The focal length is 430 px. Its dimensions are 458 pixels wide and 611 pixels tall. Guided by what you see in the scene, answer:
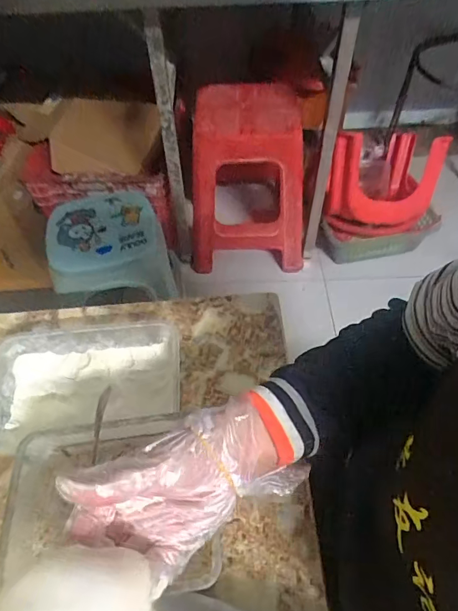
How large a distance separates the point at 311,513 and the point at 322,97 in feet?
4.055

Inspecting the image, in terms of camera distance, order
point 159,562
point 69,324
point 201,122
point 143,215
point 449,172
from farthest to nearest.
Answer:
point 449,172, point 201,122, point 143,215, point 69,324, point 159,562

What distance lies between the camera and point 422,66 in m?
1.426

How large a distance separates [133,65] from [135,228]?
1.403 ft

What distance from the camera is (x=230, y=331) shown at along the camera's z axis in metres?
0.568

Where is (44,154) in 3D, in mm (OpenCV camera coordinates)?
(-512, -420, 1183)

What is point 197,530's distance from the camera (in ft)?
0.982

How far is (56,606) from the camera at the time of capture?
239 millimetres

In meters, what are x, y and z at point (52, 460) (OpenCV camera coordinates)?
(-0.167, 0.147, 0.403)

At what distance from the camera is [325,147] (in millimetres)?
1091

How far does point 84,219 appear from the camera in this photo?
3.315ft

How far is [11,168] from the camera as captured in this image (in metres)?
1.097

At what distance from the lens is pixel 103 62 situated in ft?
3.568

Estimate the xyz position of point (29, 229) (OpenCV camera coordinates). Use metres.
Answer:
(-0.545, -0.207, 1.165)

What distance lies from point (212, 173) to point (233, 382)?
79.6cm

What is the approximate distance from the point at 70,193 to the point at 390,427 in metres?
1.051

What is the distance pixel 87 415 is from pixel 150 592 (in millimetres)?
263

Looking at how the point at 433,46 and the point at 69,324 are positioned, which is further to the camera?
the point at 433,46

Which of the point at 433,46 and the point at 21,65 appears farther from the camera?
the point at 433,46

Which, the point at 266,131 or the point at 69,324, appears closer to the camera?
the point at 69,324

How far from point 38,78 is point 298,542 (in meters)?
1.398

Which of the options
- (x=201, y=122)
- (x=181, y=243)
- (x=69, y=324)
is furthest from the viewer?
(x=181, y=243)

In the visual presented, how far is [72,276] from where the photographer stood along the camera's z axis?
0.949m
